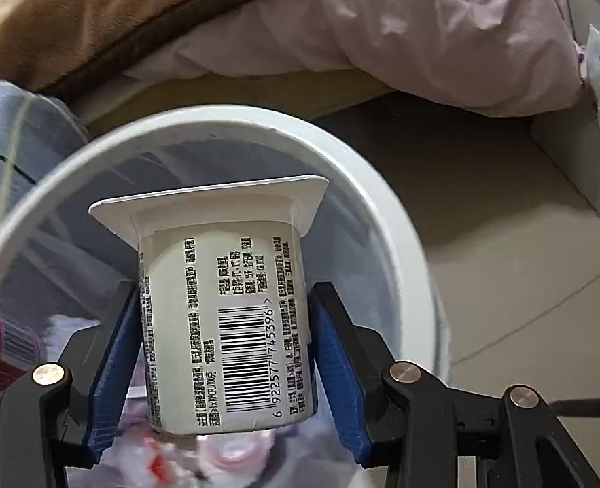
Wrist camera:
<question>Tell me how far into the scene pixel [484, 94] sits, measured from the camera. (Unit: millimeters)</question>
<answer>609 mm</answer>
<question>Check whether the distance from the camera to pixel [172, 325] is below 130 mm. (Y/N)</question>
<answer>Y</answer>
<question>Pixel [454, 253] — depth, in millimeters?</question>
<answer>729 mm</answer>
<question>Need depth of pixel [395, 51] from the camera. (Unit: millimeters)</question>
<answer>529 mm</answer>
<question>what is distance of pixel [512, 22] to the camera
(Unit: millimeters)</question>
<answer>515 mm</answer>
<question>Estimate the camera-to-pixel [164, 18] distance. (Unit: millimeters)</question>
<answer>435 mm</answer>
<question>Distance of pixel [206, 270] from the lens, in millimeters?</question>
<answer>100 mm</answer>
